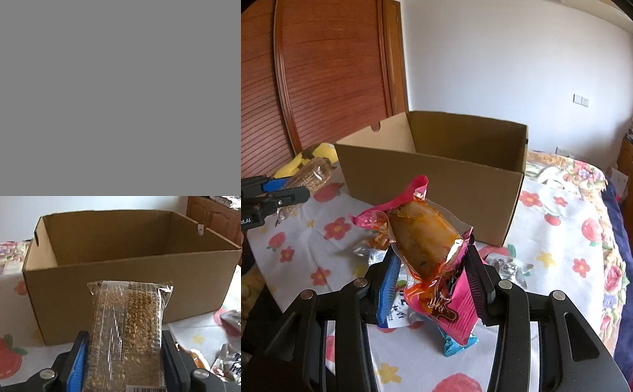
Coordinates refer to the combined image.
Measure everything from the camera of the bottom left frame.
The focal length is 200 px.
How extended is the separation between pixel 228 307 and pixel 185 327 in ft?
0.377

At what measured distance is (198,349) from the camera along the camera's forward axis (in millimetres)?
259

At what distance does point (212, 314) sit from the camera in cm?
32.1

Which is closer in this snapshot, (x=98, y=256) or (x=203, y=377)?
(x=203, y=377)

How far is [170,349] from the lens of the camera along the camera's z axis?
9.3 cm

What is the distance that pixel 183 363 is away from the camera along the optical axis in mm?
83

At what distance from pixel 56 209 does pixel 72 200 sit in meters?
0.177

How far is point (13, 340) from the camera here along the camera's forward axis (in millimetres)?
257

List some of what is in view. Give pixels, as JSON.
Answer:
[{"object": "cardboard box", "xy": [128, 278]}]

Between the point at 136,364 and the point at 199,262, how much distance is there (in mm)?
190

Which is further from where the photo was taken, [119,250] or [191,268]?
[119,250]

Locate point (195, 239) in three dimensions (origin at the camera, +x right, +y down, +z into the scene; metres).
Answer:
(0.149, -0.109, 0.367)

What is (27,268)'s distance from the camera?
0.627 ft

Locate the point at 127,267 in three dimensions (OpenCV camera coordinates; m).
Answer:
(0.007, -0.028, 0.212)

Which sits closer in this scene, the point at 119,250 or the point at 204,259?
the point at 204,259

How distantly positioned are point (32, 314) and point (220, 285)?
31.0 cm

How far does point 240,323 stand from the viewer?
0.278m

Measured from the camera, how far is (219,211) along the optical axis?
1577 millimetres
